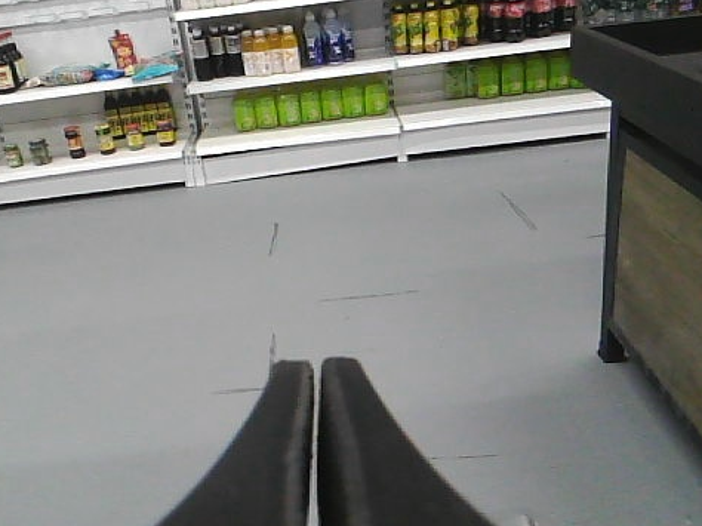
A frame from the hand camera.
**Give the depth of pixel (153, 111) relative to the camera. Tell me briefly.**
The camera is 10.4ft from pixel (153, 111).

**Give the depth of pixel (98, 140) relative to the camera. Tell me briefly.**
The camera is 10.2ft from pixel (98, 140).

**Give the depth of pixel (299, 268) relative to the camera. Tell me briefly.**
The camera is 7.5ft from pixel (299, 268).

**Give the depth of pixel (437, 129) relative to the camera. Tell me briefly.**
The camera is 10.0ft from pixel (437, 129).

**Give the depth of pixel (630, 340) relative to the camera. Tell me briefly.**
The camera is 5.1ft from pixel (630, 340).

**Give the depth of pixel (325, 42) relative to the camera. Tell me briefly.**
The camera is 9.9ft from pixel (325, 42).

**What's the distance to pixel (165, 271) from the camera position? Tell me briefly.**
That's 7.7ft.

